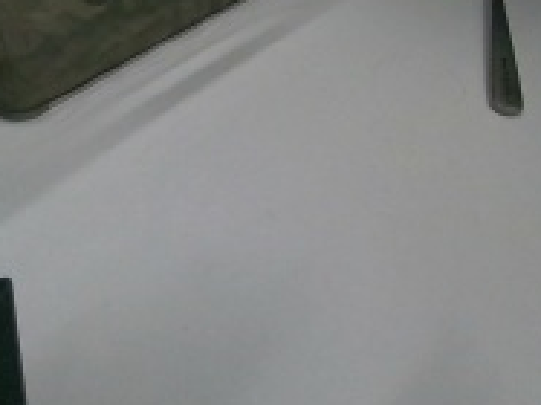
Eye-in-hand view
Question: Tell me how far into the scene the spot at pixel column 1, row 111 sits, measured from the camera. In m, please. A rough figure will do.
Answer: 0.22

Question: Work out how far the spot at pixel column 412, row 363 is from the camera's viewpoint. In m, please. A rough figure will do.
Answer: 0.17

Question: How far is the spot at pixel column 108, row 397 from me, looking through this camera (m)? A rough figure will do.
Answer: 0.15

